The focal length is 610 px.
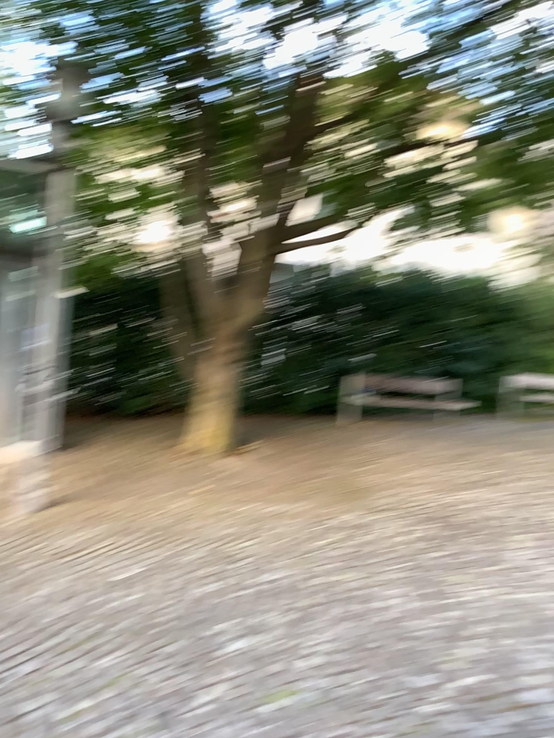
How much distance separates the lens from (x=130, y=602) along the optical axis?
3.01 m

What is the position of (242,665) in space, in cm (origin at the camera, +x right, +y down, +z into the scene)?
(-13, 121, 242)

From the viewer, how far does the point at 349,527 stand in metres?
4.34

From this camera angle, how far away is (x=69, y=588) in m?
3.21

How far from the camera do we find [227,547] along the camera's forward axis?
12.7 ft

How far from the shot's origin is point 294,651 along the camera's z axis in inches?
100.0

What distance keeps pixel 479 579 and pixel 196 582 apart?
1535 mm

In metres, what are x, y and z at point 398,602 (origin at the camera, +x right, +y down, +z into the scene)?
(0.61, 1.20, 3.03)

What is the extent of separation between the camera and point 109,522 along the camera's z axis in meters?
4.38

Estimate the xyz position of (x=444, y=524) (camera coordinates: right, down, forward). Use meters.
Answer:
(1.20, 1.17, 4.37)

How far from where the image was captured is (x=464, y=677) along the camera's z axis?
2.34m

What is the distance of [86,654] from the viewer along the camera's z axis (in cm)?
249

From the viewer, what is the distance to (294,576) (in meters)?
3.39

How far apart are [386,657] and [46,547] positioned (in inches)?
92.0
